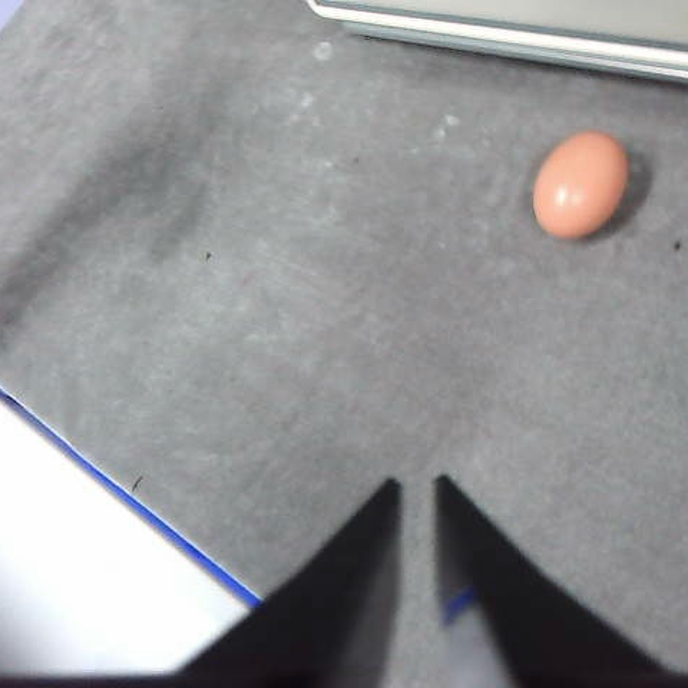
side shift to align with the egg = right 8.1 centimetres
depth reading for the egg = 32.2 centimetres
the egg up/down offset (gripper frame) = up 2.8 centimetres
